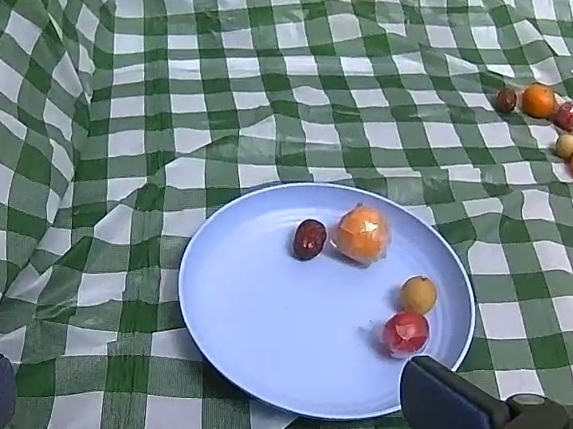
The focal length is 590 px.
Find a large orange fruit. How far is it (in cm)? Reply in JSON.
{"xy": [537, 100], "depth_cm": 54.8}
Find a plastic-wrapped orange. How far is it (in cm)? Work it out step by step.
Position in the image: (359, 236)
Endpoints: (349, 258), (377, 210)
Size in the image = sqrt((377 - 349)^2 + (258 - 210)^2) = 56 px
True size ≈ 4.0 cm
Distance from the camera = focal length * true size / size in the image = 590 * 4.0 / 56 = 42.1 cm
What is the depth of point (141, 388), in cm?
34.7
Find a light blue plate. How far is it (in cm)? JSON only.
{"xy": [284, 326], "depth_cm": 38.3}
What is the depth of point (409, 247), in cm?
42.5
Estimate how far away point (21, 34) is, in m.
0.465
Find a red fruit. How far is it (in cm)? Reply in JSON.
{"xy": [404, 333], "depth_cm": 34.9}
